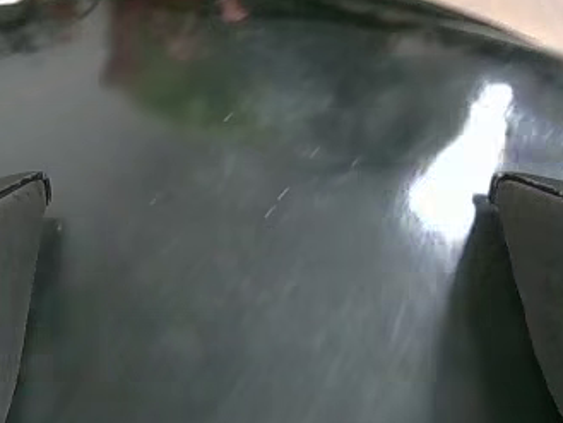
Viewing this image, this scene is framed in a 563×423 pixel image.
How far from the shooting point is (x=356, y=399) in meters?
0.09

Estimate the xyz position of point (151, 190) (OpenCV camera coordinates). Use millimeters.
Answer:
(-22, -3, 111)

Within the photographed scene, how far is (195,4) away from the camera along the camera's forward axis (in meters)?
0.14

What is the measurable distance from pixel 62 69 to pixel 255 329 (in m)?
0.07

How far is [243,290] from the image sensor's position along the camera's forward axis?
102mm

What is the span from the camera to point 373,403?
9.4 centimetres

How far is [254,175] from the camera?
0.11 m

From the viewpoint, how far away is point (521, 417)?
0.09 m

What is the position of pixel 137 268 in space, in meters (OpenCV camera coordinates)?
(-0.022, 0.009, 0.103)

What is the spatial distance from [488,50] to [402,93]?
1.9cm

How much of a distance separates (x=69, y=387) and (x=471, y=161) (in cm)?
7.3

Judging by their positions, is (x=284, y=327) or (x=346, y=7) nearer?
(x=284, y=327)

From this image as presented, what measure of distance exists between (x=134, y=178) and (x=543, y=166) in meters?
0.07

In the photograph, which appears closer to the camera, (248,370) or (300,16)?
(248,370)

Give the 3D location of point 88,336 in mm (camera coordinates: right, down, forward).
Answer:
(-28, 18, 97)

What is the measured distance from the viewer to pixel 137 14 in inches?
5.35

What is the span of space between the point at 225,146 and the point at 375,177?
26 millimetres

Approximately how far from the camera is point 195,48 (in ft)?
0.43

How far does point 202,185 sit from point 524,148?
2.15 inches

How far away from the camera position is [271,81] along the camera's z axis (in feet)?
0.41
